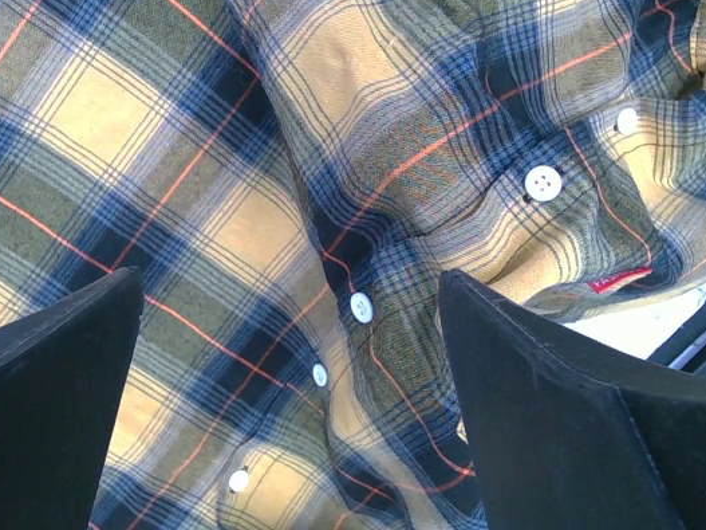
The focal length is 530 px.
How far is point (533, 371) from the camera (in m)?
0.087
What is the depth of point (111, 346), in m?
0.127
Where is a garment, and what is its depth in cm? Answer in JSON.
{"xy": [286, 101], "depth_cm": 22.0}
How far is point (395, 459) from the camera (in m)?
0.225
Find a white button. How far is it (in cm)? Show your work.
Location: (544, 180)
Opposite edges: (525, 183), (561, 183)
Size in the image = 561 - 525 = 36 px
Real size ≈ 1.3 cm
Distance from the camera = focal length × real size / size in the image = 530 × 1.3 / 36 = 19.1 cm
